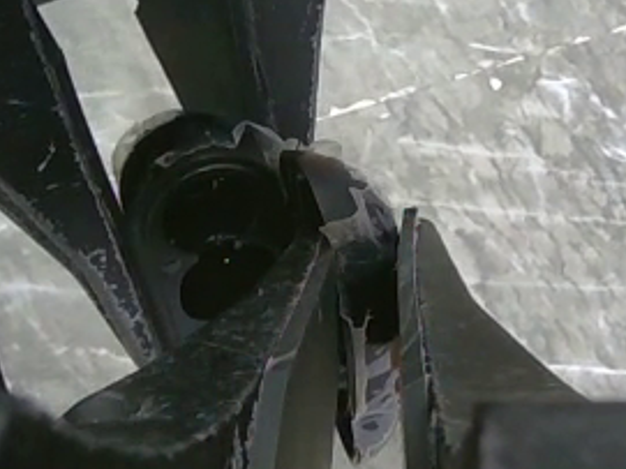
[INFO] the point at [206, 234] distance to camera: 5.9 in.
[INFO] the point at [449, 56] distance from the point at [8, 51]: 13.7 in.
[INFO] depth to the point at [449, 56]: 17.5 in.
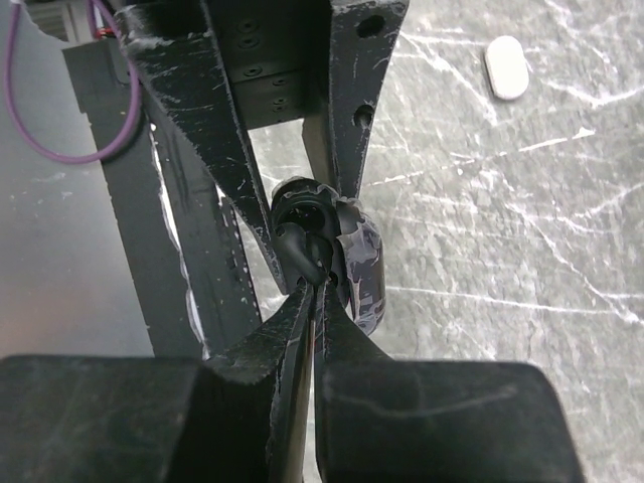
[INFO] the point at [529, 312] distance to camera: 18.3 in.
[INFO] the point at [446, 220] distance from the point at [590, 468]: 14.1 in.
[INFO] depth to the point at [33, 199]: 15.7 in.
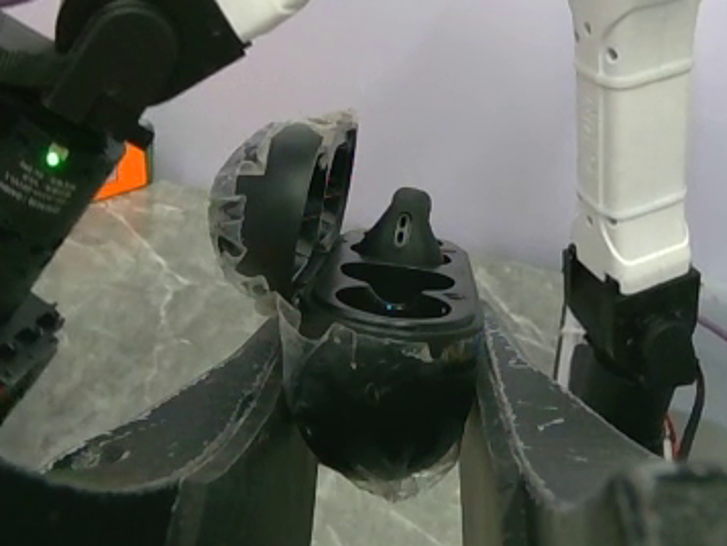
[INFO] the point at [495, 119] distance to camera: 30.9 in.
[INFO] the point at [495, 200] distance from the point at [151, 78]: 21.7 in.
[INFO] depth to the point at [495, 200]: 32.4 in.
